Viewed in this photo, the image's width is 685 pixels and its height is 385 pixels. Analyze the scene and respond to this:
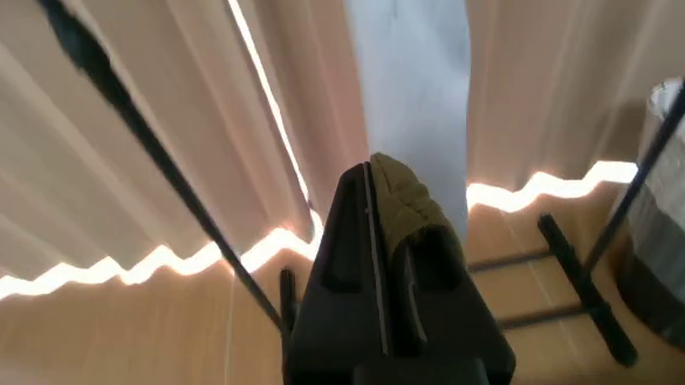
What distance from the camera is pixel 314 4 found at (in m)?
0.652

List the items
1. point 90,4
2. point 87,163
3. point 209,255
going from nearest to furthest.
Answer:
point 90,4 → point 87,163 → point 209,255

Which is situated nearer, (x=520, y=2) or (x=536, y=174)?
(x=520, y=2)

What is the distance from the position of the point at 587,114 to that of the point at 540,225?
0.328 metres

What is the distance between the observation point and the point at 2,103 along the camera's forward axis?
2.277 ft

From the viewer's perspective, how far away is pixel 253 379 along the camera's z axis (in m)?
0.937

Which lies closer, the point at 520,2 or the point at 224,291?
the point at 520,2

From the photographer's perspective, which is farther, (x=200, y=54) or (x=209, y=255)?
(x=209, y=255)

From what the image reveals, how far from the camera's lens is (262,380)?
0.932 m

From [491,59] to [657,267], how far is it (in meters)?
0.534

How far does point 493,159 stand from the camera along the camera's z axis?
0.924m

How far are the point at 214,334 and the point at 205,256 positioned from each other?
0.829ft

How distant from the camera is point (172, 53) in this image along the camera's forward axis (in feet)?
2.184

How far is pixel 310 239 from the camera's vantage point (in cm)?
114.6

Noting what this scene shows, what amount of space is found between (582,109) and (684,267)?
0.372 metres

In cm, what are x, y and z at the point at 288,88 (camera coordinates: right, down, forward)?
(-10.8, -20.8, 75.8)

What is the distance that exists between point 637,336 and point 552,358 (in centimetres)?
19.8

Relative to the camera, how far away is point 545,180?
41.56 inches

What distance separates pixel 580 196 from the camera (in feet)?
3.541

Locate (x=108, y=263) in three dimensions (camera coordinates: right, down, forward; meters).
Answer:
(-0.703, 0.214, 1.136)

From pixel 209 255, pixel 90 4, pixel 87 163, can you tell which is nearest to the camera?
pixel 90 4

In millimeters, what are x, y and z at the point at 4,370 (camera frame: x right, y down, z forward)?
(-950, 500, 1064)

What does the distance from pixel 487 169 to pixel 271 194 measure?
0.562 meters
